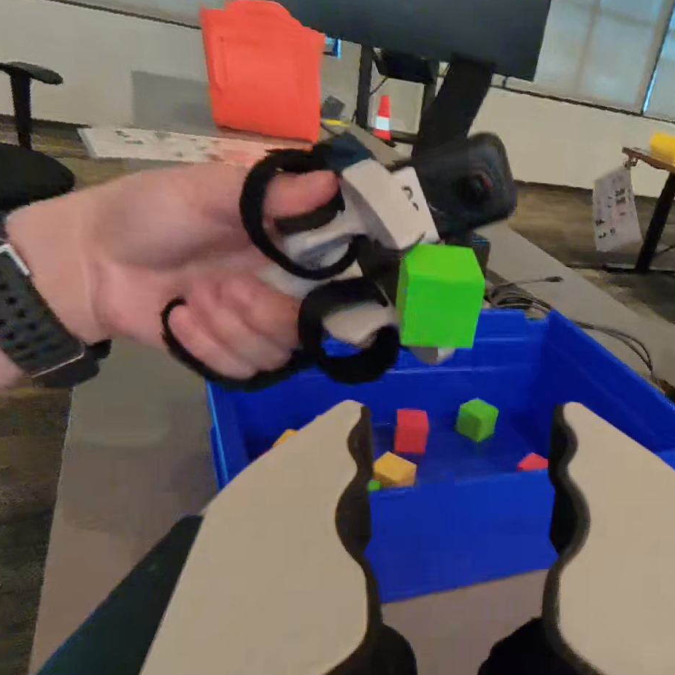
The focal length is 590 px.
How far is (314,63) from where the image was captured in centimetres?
187.9

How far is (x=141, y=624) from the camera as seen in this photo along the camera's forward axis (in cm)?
7.6

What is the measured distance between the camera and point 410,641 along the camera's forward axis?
30.5cm

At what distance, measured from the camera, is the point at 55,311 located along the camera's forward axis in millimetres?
302

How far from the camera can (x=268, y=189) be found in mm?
253

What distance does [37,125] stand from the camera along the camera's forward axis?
4915 mm

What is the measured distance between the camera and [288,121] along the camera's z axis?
1.92 meters

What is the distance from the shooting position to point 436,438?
48.9 centimetres

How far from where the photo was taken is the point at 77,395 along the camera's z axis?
20.44 inches
